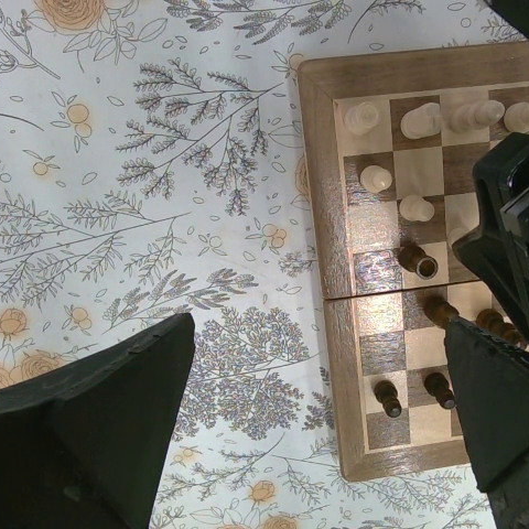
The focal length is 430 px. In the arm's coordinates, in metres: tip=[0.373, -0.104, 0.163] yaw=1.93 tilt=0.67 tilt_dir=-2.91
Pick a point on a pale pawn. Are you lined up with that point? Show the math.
Pale pawn: pixel (417, 209)
Spot straight below the gripper: (297, 252)
Gap right in the picture ≈ 0.069 m
Gap up in the picture ≈ 0.033 m
Picture right, in the arm's axes = (cos(yaw), sin(yaw)) = (cos(1.93), sin(1.93)) = (-0.352, 0.936)
Picture up, in the arm's axes = (-sin(yaw), cos(yaw)) = (-0.936, -0.352)
Move = gap right × picture right + gap up × picture up = 0.069 × (-0.352, 0.936) + 0.033 × (-0.936, -0.352) = (-0.055, 0.053) m
New position = tip + move = (0.373, -0.104) + (-0.055, 0.053) = (0.318, -0.051) m
Distance to move = √((-0.055)² + 0.053²) = 0.076 m
Lined up (within 0.02 m)? 0.076 ≥ 0.02, so no
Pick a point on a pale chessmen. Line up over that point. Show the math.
Pale chessmen: pixel (420, 121)
Spot straight below the gripper: (297, 252)
Gap right in the picture ≈ 0.063 m
Gap up in the picture ≈ 0.081 m
Picture right, in the arm's axes = (cos(yaw), sin(yaw)) = (cos(1.93), sin(1.93)) = (-0.352, 0.936)
Picture up, in the arm's axes = (-sin(yaw), cos(yaw)) = (-0.936, -0.352)
Move = gap right × picture right + gap up × picture up = 0.063 × (-0.352, 0.936) + 0.081 × (-0.936, -0.352) = (-0.098, 0.030) m
New position = tip + move = (0.373, -0.104) + (-0.098, 0.030) = (0.275, -0.074) m
Distance to move = √((-0.098)² + 0.030²) = 0.102 m
Lined up before moving (within 0.02 m)? 0.102 ≥ 0.02, so no
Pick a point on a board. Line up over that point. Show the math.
Board: pixel (380, 335)
Spot straight below the gripper: (297, 252)
Gap right in the picture ≈ 0.055 m
Gap up in the picture ≈ -0.052 m
Picture right, in the arm's axes = (cos(yaw), sin(yaw)) = (cos(1.93), sin(1.93)) = (-0.352, 0.936)
Picture up, in the arm's axes = (-sin(yaw), cos(yaw)) = (-0.936, -0.352)
Move = gap right × picture right + gap up × picture up = 0.055 × (-0.352, 0.936) + (-0.052) × (-0.936, -0.352) = (0.029, 0.070) m
New position = tip + move = (0.373, -0.104) + (0.029, 0.070) = (0.402, -0.034) m
Distance to move = √(0.029² + 0.070²) = 0.076 m
Lined up before moving (within 0.02 m)? 0.076 ≥ 0.02, so no
